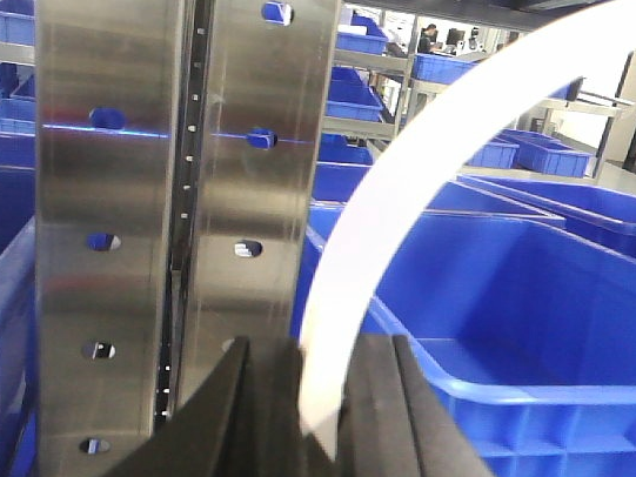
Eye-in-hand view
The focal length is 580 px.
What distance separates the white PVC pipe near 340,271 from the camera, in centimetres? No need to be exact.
11
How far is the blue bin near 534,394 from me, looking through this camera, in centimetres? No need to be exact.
27
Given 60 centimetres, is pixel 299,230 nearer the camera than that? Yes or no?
yes
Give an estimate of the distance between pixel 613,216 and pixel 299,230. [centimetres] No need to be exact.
102
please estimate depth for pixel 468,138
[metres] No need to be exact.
0.09
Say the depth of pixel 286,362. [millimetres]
104
